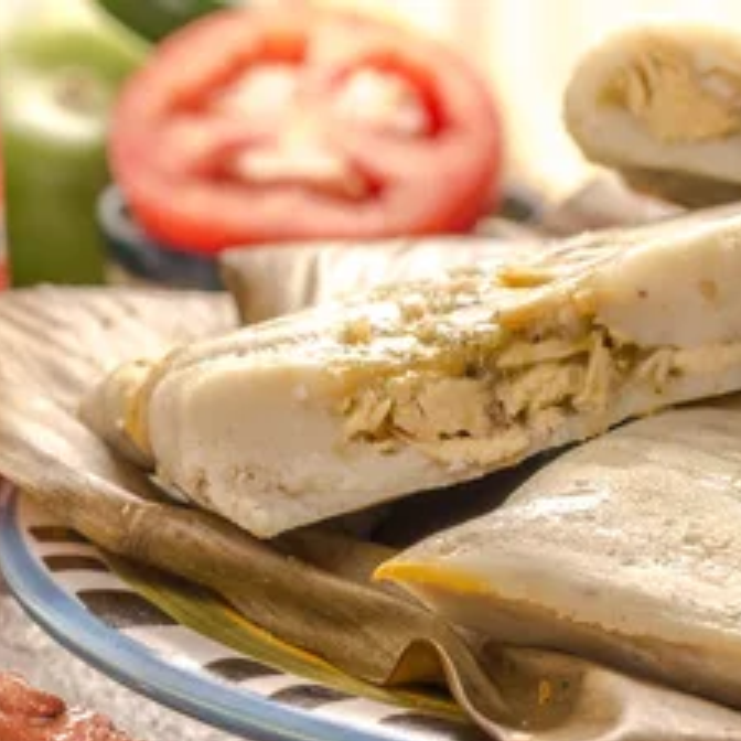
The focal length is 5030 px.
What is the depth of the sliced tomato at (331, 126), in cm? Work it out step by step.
Edge pixels: (108, 139), (499, 106)
Actual size ≈ 6.6 cm
Size in the image = √((499 - 108)² + (139 - 106)²) = 392 px
Depth = focal length × actual size / size in the image = 5030 × 6.6 / 392 = 84.7 cm
